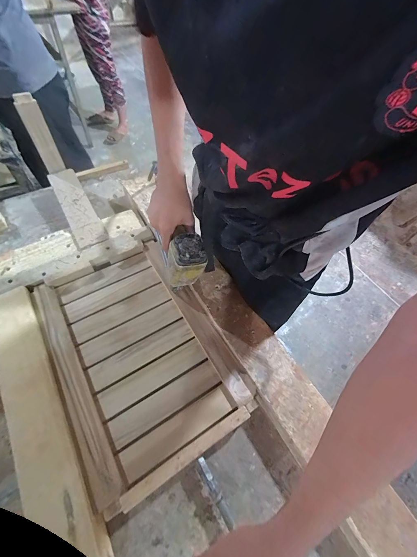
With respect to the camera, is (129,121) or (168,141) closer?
(168,141)

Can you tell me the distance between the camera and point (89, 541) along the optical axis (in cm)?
34.0

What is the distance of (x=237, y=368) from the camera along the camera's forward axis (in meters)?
0.482

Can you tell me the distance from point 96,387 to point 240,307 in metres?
0.317

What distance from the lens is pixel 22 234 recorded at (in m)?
0.657

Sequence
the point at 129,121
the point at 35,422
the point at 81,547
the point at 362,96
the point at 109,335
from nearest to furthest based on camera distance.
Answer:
the point at 362,96 < the point at 81,547 < the point at 35,422 < the point at 109,335 < the point at 129,121

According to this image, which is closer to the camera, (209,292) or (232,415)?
(232,415)

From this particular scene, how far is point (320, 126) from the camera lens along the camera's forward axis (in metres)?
0.165

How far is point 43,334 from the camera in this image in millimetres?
479

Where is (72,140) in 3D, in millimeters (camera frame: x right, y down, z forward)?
(-581, -590, 1061)

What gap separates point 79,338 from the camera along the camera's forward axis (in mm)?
496

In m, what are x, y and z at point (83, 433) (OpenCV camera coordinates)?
(-0.205, 0.253, 0.408)

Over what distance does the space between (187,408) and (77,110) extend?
7.752 feet

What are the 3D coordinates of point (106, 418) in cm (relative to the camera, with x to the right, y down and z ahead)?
(-17.7, 24.2, 43.1)

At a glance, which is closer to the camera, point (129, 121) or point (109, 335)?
point (109, 335)

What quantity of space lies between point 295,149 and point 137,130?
2.511 metres

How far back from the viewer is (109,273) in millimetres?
589

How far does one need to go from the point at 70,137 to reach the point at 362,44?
4.048ft

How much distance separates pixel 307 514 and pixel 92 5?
8.080 feet

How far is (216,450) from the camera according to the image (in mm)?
442

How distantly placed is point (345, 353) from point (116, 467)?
4.246 ft

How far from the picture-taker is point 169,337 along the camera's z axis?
0.516 metres

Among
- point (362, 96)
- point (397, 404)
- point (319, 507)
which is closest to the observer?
point (362, 96)
